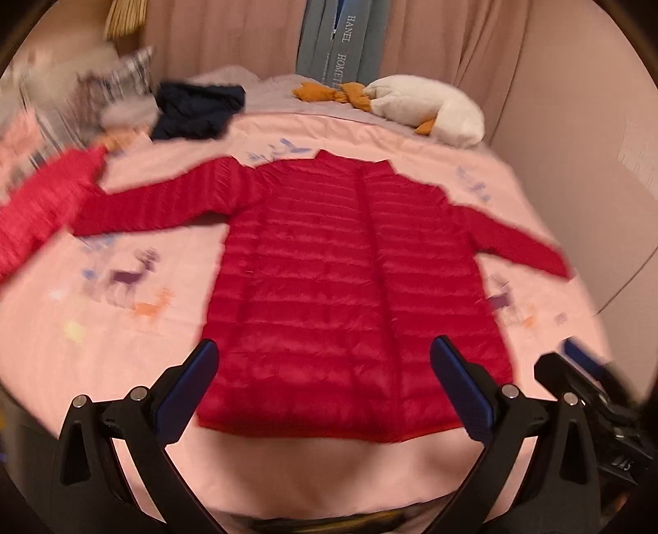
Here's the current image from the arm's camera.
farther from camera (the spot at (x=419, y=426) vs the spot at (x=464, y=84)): the spot at (x=464, y=84)
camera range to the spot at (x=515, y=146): 1123 mm
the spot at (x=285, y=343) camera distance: 243 mm
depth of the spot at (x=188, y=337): 258 mm
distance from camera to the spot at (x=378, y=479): 180 mm
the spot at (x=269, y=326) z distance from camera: 252 mm
